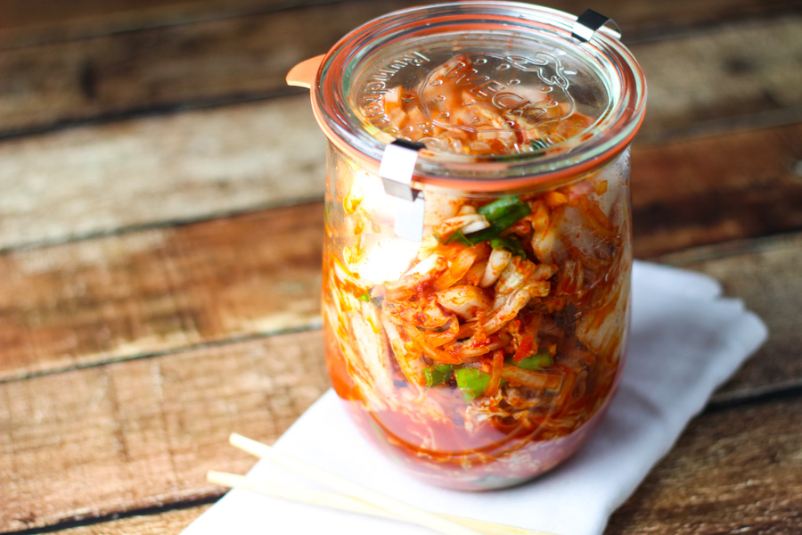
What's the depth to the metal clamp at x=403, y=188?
Looking through the camera, the metal clamp at x=403, y=188 is about 35 cm away.

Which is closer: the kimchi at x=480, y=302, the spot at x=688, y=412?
For the kimchi at x=480, y=302 versus the spot at x=688, y=412, closer to the camera is the kimchi at x=480, y=302.

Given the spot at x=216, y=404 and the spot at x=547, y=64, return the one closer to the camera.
For the spot at x=216, y=404 versus the spot at x=547, y=64, closer to the camera is the spot at x=547, y=64.

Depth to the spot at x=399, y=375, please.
The range from the camera to the spot at x=399, y=375 is 39 cm.

